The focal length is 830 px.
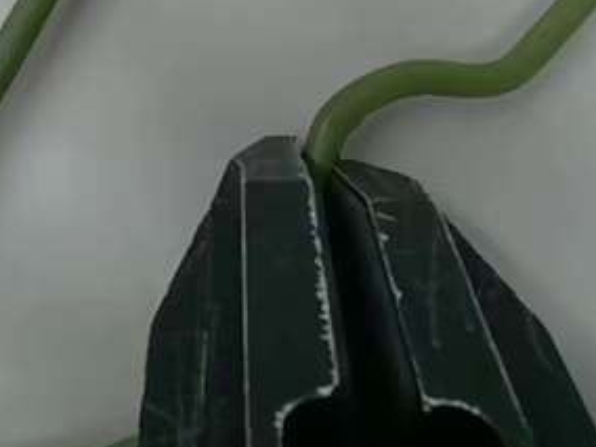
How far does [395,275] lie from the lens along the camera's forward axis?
0.069 m

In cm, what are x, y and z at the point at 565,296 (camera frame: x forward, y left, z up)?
(10.7, -3.3, -0.9)

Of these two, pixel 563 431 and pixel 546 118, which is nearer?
pixel 563 431

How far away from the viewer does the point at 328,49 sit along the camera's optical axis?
108mm

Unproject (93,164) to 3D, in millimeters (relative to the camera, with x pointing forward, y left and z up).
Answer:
(105, 26, 8)

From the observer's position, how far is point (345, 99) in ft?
0.333

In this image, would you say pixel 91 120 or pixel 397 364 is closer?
pixel 397 364

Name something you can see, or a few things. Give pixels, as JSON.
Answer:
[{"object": "hanger", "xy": [13, 66]}]

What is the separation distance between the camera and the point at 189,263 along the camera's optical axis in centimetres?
7.2

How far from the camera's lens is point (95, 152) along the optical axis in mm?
105

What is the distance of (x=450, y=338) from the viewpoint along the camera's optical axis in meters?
0.066

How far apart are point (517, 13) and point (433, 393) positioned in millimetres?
65

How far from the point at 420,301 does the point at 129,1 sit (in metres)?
0.061

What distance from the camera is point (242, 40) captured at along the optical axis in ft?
0.352

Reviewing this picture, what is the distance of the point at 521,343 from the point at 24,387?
0.208 feet

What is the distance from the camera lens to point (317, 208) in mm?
76

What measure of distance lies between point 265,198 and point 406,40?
0.042m
